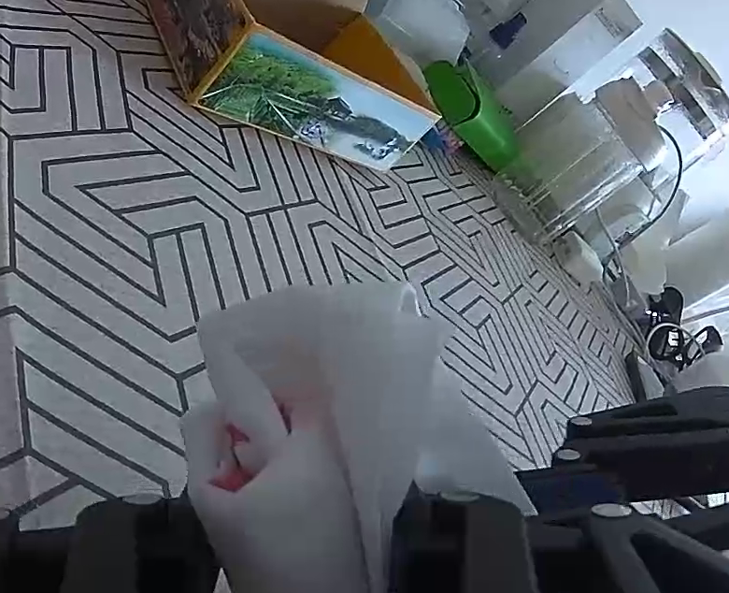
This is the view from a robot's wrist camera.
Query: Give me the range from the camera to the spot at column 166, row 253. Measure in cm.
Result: 25
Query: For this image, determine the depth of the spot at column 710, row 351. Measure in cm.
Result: 74
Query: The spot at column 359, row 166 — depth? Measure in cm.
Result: 43
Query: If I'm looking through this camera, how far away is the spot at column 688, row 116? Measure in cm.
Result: 64
